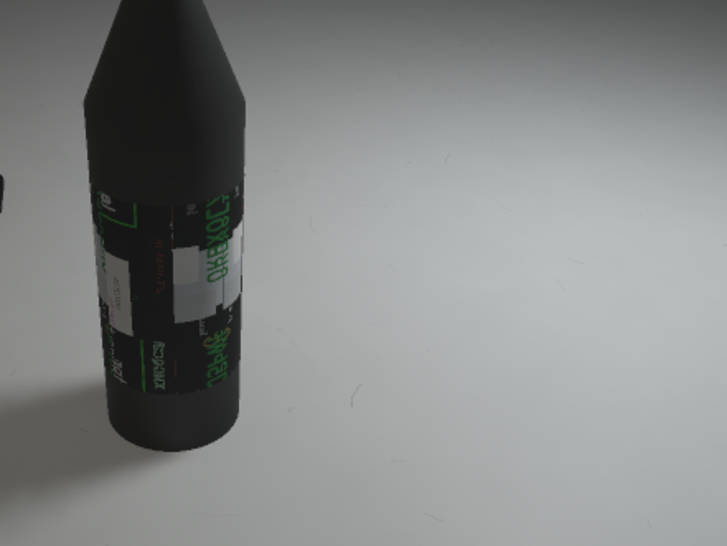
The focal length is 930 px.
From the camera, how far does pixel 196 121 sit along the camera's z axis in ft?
1.345

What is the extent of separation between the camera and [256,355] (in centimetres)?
58.3

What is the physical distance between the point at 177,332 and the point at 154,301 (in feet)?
0.070

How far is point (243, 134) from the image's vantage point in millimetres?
441

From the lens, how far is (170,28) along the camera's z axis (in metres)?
0.400

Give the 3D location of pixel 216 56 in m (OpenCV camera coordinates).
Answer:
(-0.066, -0.096, 0.418)

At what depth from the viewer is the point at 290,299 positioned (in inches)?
25.31

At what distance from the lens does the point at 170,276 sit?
443 millimetres

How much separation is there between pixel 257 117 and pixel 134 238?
506 millimetres

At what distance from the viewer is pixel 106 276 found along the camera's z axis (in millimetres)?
455

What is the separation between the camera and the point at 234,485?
1.583 feet

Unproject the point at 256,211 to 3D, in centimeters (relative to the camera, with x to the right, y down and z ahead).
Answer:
(-8.7, -4.9, 75.0)

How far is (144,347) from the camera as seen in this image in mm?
464

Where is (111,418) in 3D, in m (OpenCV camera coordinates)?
(-0.141, 0.081, 0.510)
